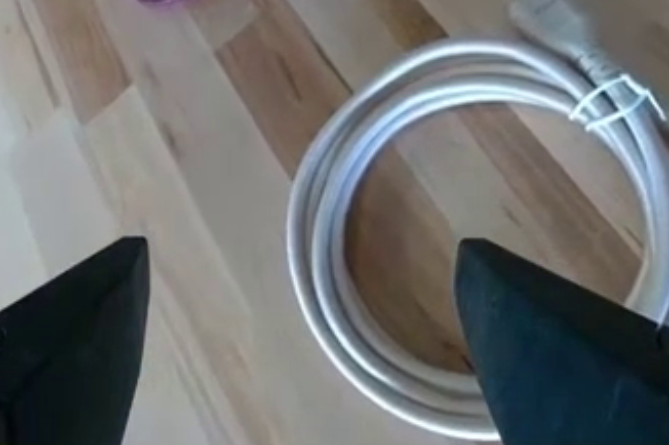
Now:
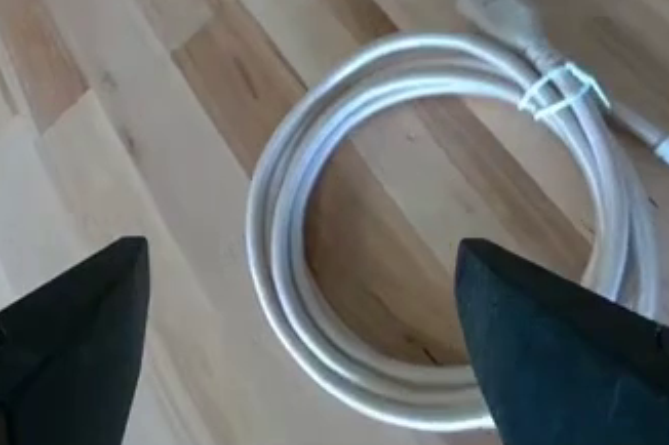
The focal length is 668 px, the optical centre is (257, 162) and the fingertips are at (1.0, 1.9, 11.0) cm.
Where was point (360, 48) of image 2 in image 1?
[407, 53]
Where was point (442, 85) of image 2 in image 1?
[490, 92]
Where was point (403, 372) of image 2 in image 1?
[442, 379]
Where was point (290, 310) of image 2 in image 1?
[329, 313]
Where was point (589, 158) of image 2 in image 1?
[642, 172]
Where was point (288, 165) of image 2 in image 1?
[330, 168]
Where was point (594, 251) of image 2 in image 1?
[643, 267]
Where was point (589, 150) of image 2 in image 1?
[643, 164]
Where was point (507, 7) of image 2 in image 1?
[560, 15]
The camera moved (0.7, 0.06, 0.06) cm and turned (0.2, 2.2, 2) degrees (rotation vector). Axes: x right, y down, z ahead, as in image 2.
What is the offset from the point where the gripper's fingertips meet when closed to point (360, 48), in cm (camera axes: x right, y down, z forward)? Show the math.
Same point in image 1: (407, 53)
Lens distortion: small, but the shift is too small to rely on once the turn is undone
Depth by eye ≈ 26.1 cm
Right of the camera = (x − centre x) × depth ÷ focal length = (360 − 257) × 26.1 ÷ 668 = 4.0 cm
Down from the camera = (y − centre y) × depth ÷ focal length = (48 − 162) × 26.1 ÷ 668 = -4.5 cm
Offset = (right, down, depth) − fingertips = (4.0, -4.5, 26.1) − (1.0, 1.9, 11.0) = (3.0, -6.4, 15.1) cm
Would closing now pinch that exact spot? no
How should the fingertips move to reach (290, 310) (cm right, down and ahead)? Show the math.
Same point in image 1: (329, 313)
Lens distortion: small
With the camera's turn undone = (329, 313) rotated by (-0.2, -2.2, -2) degrees = (308, 313)
Parallax in x = 308 − 290 = 18 px
Pixels from centre = 308 − 257 = 51 px
Depth = (focal length × move right − pixels from centre × move ahead) ÷ parallax = (668 × 0.7 − 51 × 0.06) ÷ 18 = (467.6 − 3.06) ÷ 18 = 464.54 ÷ 18 = 25.8 cm
Right of the camera = (x − centre x) × depth ÷ focal length = (290 − 257) × 25.8 ÷ 668 = 1.3 cm
Down from the camera = (y − centre y) × depth ÷ focal length = (310 − 162) × 25.8 ÷ 668 = 5.7 cm
Offset = (right, down, depth) − fingertips = (1.3, 5.7, 25.8) − (1.0, 1.9, 11.0) = (0.3, 3.8, 14.8) cm
Would closing now pinch that exact spot? no
